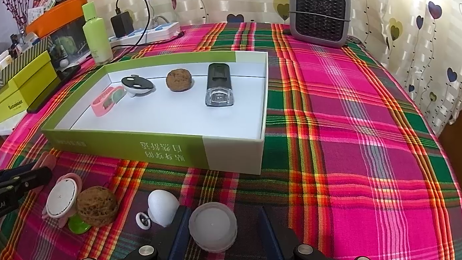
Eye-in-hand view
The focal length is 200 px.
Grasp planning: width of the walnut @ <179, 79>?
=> 3 centimetres
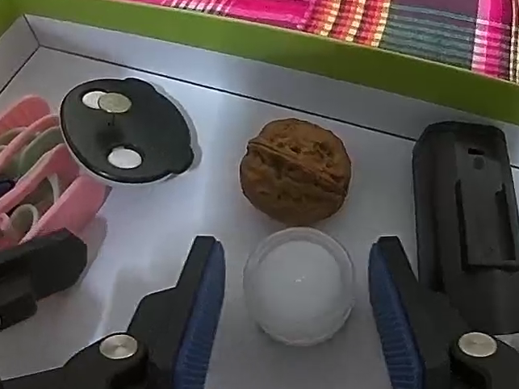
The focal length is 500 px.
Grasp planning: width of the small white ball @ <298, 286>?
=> 3 centimetres
